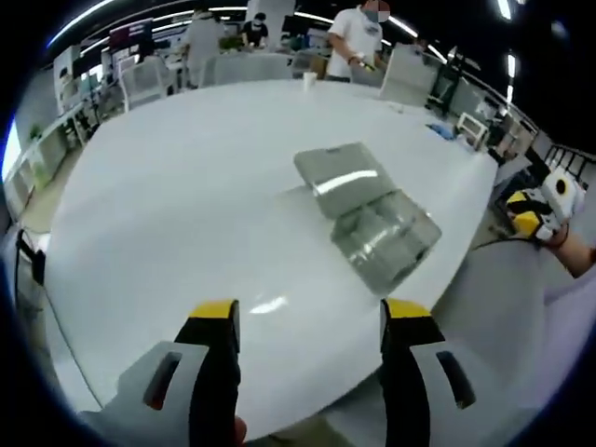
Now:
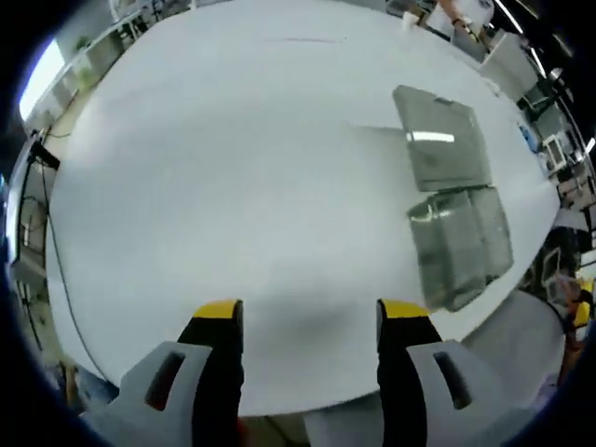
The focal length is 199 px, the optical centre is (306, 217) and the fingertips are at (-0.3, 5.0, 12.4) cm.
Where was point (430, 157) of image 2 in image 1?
[335, 197]
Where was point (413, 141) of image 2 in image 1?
[318, 194]
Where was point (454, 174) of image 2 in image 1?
[361, 199]
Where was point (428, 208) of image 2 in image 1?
[342, 229]
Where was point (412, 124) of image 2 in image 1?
[312, 180]
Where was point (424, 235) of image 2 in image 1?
[349, 248]
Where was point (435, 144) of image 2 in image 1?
[337, 187]
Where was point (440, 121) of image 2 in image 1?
[336, 166]
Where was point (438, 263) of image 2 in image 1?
[366, 261]
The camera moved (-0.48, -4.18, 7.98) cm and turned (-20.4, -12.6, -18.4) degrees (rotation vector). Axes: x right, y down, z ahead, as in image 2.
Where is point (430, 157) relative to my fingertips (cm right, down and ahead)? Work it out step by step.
Same point in image 1: (335, 197)
Lens distortion: too large to triangulate
Depth by eye ≈ 17.1 cm
Right of the camera ≈ 13.0 cm
Down from the camera ≈ -6.2 cm
Offset = (right, down, depth) − fingertips = (13.0, -6.2, 17.1) − (-0.3, 5.0, 12.4) = (13.3, -11.2, 4.7) cm
Between the fingers? no
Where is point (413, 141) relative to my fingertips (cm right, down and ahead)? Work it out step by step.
Same point in image 1: (318, 194)
Lens distortion: too large to triangulate
Depth by eye ≈ 16.4 cm
Right of the camera ≈ 10.5 cm
Down from the camera ≈ -7.4 cm
Offset = (right, down, depth) − fingertips = (10.5, -7.4, 16.4) − (-0.3, 5.0, 12.4) = (10.8, -12.4, 4.0) cm
Between the fingers? no
